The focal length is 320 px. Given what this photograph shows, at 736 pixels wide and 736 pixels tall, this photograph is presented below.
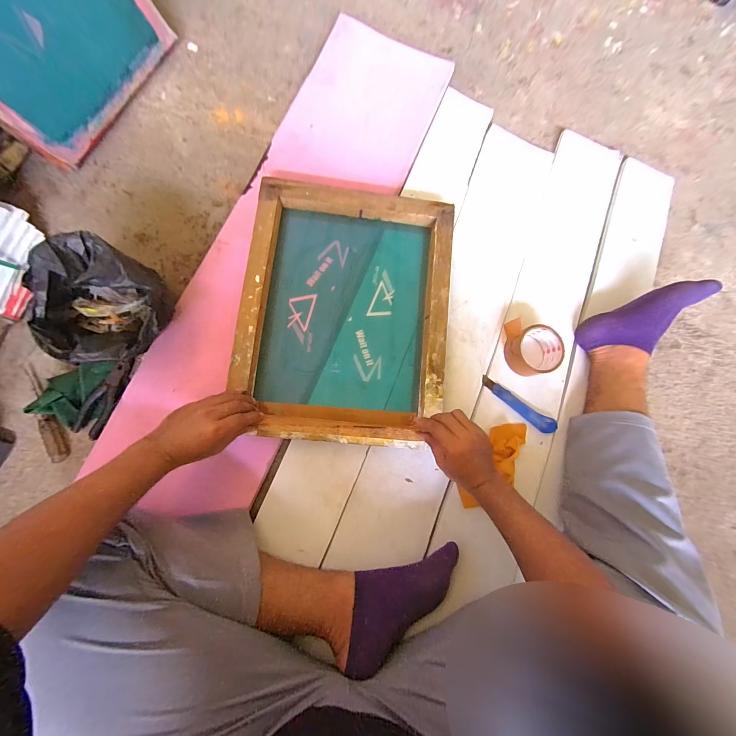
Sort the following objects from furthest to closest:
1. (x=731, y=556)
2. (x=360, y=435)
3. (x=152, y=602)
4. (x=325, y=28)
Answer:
(x=325, y=28)
(x=731, y=556)
(x=360, y=435)
(x=152, y=602)

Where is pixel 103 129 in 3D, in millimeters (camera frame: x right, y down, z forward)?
(-497, -447, 593)

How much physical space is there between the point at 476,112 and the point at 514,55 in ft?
0.589

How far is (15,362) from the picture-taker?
53.9cm

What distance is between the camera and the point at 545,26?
721mm

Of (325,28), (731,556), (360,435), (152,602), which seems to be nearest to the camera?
(152,602)

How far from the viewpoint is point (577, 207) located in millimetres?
675

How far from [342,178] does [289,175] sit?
0.343 ft

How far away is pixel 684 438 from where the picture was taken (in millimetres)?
619

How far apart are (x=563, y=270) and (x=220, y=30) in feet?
2.860

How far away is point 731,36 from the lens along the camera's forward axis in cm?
76.5

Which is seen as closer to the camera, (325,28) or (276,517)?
(276,517)

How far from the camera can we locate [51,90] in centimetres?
52.3

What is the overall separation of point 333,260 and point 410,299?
167mm

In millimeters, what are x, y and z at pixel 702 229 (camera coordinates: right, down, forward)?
(737, -306, 697)

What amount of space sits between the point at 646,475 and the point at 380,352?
447 mm

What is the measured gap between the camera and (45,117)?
530mm

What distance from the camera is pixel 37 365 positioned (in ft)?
1.778

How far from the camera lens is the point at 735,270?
0.684 m

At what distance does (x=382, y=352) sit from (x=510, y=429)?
278mm

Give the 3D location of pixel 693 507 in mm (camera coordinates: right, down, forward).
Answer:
(624, 268, 606)

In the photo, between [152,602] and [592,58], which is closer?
[152,602]

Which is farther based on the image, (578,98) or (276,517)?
(578,98)
